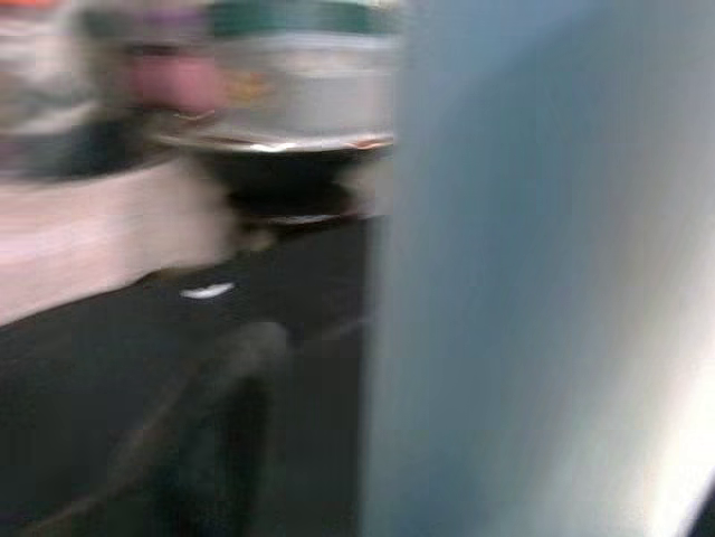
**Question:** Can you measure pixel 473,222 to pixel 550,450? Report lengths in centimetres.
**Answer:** 4.6 centimeters

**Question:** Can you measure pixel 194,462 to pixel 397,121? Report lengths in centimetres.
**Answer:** 5.5 centimeters

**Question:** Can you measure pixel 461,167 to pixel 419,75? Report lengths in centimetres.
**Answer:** 1.2 centimeters

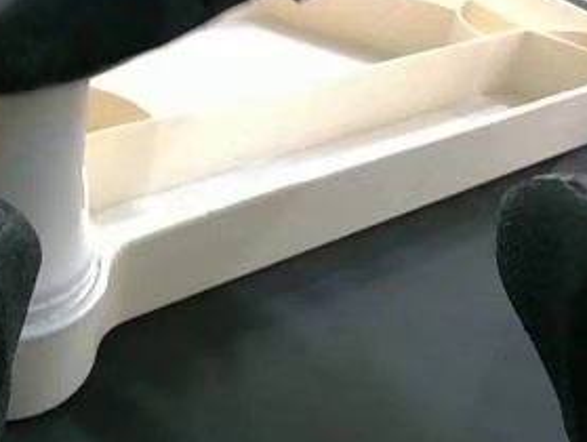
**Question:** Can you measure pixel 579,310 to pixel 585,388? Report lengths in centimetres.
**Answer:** 0.8 centimeters

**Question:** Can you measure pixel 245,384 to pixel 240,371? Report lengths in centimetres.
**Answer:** 0.5 centimeters

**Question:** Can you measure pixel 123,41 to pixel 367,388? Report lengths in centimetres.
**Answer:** 14.8 centimeters

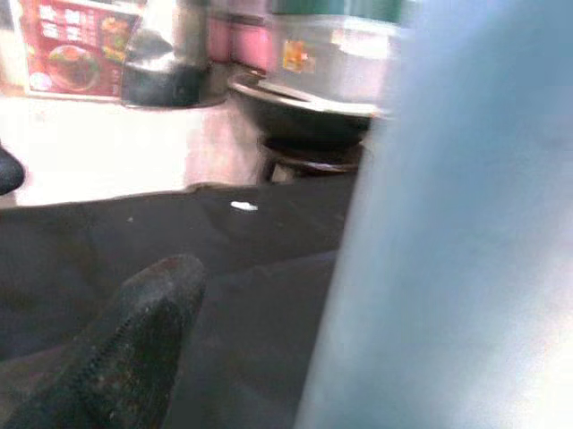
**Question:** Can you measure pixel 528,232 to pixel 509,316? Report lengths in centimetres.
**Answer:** 1.5 centimeters

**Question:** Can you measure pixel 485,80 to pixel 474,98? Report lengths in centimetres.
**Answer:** 0.3 centimeters

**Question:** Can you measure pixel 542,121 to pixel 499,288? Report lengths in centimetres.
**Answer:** 2.8 centimeters

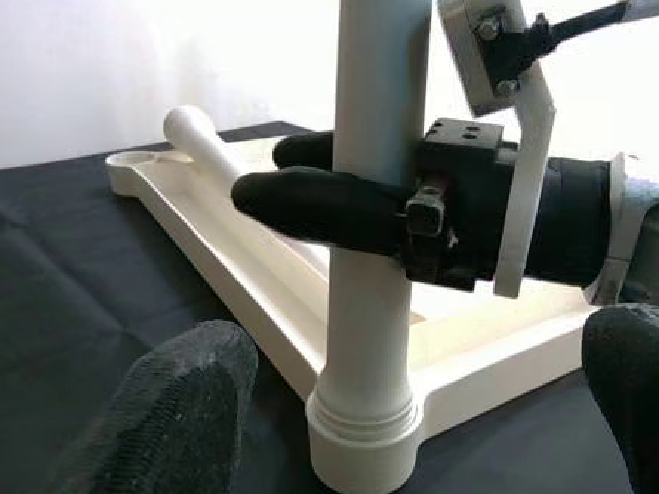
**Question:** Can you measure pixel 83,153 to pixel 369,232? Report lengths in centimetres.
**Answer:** 69.2 centimeters

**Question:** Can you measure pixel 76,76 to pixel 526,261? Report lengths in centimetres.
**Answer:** 71.6 centimeters

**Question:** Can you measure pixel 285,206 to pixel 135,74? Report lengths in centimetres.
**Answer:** 68.1 centimeters

